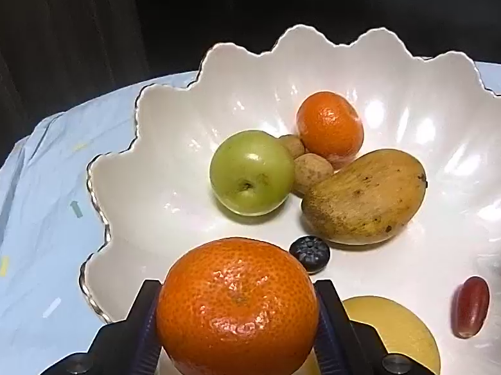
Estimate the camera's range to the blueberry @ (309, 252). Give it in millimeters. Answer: 203 millimeters
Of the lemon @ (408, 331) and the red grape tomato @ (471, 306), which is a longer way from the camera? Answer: the red grape tomato
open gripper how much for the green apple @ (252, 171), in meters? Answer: 0.047 meters
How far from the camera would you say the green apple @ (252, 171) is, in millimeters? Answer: 207 millimeters
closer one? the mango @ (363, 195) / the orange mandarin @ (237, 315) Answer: the orange mandarin
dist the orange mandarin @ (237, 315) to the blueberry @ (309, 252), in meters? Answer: 0.119 meters
